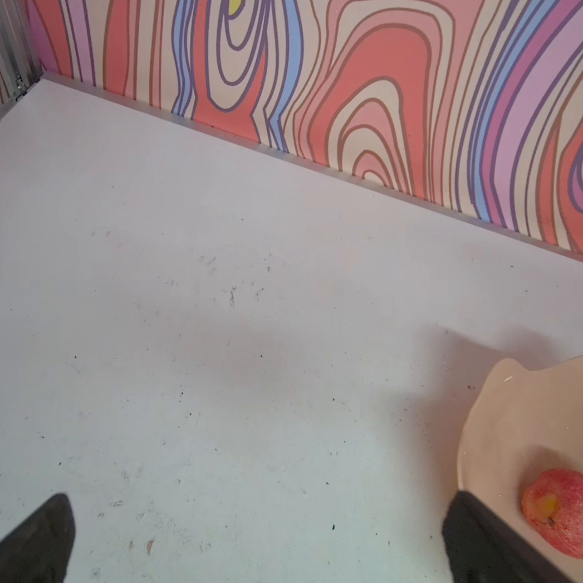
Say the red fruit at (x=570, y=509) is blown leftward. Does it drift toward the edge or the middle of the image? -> the middle
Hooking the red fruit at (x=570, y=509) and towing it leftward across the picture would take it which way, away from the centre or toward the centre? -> toward the centre
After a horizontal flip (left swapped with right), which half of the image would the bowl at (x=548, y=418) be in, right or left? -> left
